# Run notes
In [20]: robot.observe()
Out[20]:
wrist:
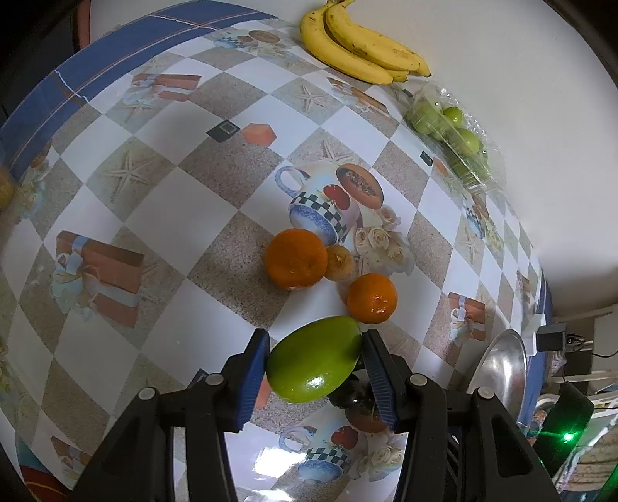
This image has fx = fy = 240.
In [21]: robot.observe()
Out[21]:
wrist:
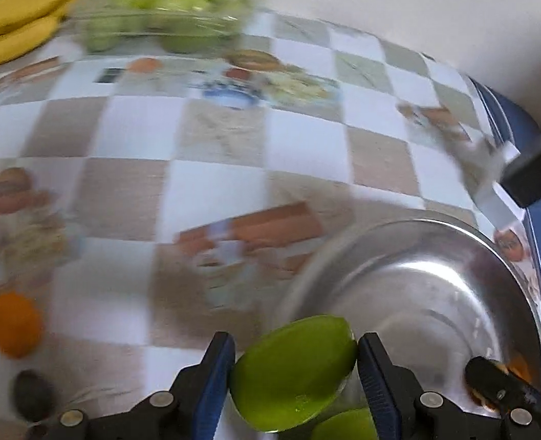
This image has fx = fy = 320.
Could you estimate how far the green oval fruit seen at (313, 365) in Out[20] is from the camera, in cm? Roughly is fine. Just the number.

10

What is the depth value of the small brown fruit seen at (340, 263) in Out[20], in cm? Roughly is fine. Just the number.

16

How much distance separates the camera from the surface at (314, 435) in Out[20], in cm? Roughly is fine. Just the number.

15

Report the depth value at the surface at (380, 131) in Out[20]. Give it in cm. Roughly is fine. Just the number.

23

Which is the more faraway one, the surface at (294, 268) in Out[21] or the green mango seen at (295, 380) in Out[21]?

surface at (294, 268) in Out[21]

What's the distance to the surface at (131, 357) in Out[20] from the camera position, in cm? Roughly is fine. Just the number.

11

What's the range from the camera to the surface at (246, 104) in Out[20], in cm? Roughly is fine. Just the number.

18

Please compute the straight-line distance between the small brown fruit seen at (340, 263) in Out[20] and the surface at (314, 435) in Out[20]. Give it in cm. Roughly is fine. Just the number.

13

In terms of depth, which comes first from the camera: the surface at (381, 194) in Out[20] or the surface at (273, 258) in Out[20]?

surface at (273, 258) in Out[20]

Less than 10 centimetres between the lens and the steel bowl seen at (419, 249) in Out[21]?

No

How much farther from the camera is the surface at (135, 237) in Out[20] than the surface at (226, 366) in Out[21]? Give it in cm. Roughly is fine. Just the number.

3

